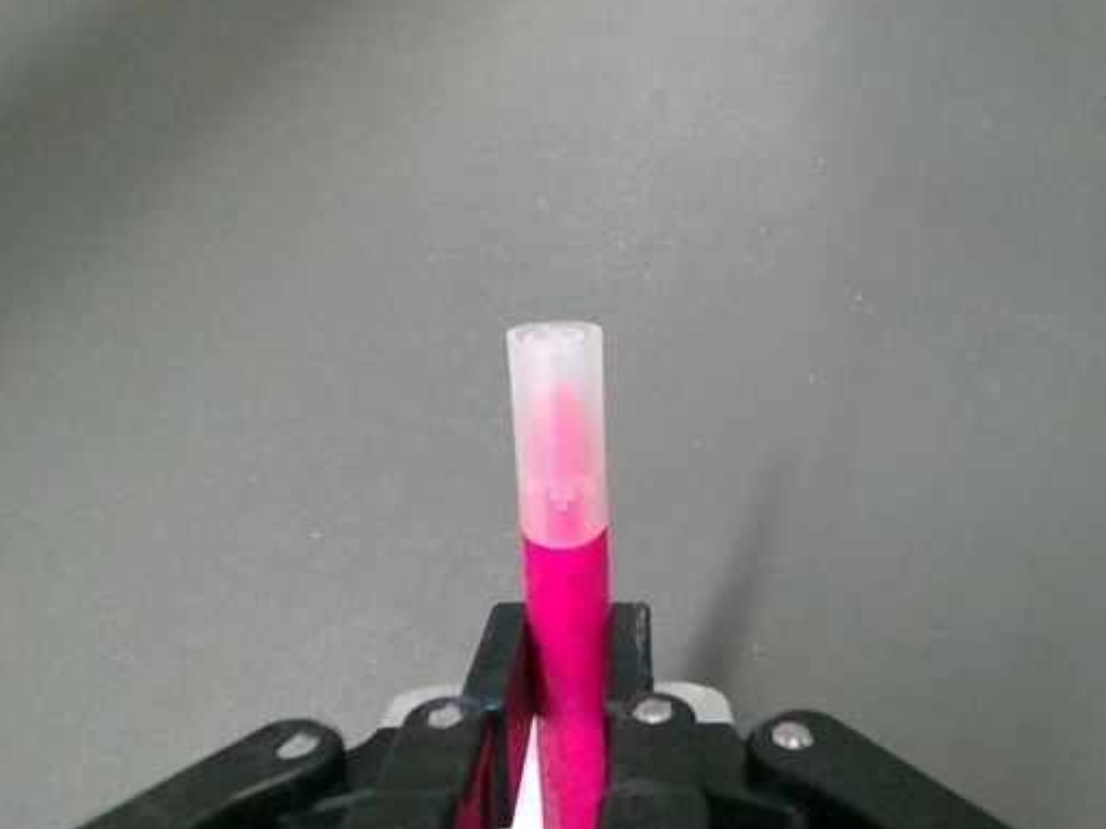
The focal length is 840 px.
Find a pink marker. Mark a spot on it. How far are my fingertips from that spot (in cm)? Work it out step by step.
Where the fingertips would meet: pixel (573, 692), depth ≈ 16.4 cm
Pink marker: pixel (555, 356), depth ≈ 13.7 cm
Forward = object depth − fingertip depth = 13.7 − 16.4 = -2.7 cm
Right of the fingertips ≈ -0.1 cm
Down from the fingertips ≈ -6.5 cm
Total distance = √(forward² + right² + down²) = √((-2.7)² + (-0.1)² + (-6.5)²) = 7.0 cm
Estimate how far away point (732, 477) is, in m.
0.345
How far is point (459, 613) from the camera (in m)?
0.314
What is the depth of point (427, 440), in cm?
34.4
